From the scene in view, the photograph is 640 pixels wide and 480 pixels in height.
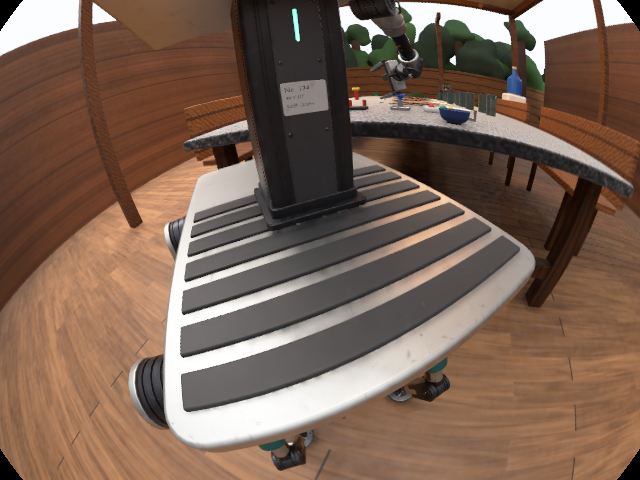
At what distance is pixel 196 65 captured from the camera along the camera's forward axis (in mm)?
3759

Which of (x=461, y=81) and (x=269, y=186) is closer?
(x=269, y=186)

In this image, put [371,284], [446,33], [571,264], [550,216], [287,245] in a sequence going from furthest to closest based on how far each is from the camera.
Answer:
[446,33] → [550,216] → [571,264] → [287,245] → [371,284]

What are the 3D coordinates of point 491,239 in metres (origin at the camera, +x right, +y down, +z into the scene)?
(0.181, -0.001, 0.197)

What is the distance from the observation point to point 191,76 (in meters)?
3.770

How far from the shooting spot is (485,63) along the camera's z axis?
14.840ft

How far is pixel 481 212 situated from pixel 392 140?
2506mm

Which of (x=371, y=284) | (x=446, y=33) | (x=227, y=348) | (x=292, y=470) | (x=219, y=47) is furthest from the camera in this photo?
(x=446, y=33)

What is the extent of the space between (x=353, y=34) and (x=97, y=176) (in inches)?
355.89

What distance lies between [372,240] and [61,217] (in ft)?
15.223

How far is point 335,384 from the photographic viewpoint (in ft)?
0.371

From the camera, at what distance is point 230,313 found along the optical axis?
0.157 metres

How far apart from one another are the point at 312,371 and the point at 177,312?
0.416ft

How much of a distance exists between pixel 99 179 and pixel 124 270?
2.919 m

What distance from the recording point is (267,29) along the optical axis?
139 mm

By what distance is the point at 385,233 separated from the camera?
21.8 cm

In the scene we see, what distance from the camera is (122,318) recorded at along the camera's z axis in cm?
98.0

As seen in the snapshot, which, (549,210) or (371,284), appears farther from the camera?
(549,210)

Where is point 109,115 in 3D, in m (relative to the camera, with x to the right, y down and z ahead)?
(-3.743, -2.214, 2.426)

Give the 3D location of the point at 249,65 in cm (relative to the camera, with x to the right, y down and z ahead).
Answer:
(-6.2, -15.3, 15.5)

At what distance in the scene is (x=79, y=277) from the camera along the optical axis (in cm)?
133.4

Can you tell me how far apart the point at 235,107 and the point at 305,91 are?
2102 mm

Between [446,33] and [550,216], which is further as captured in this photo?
[446,33]
